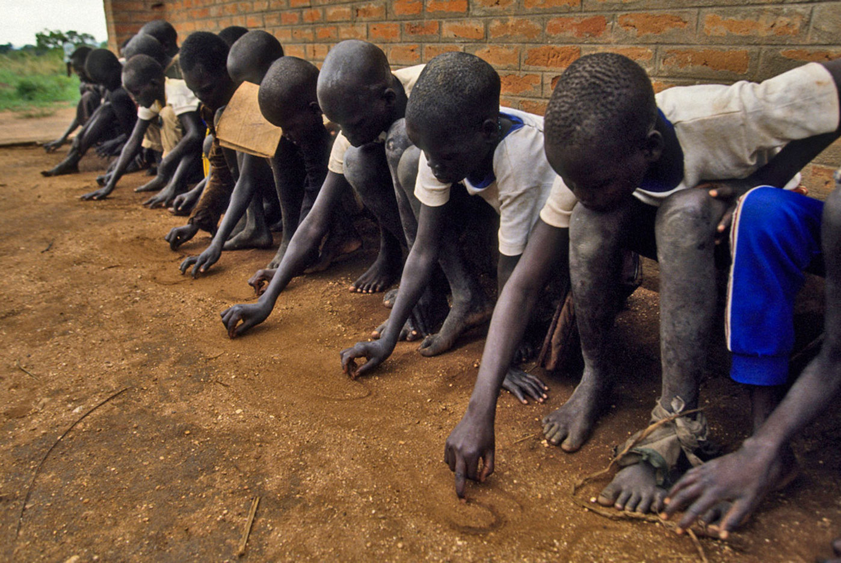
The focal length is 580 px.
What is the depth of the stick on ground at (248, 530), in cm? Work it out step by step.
Edge pixels: (256, 497), (239, 556)
Physical span ≈ 14.5 cm
Apparent span = sqrt((256 - 239)^2 + (556 - 497)^2) = 61 px
Depth = focal length * physical span / apparent span = 580 * 14.5 / 61 = 137.9 cm
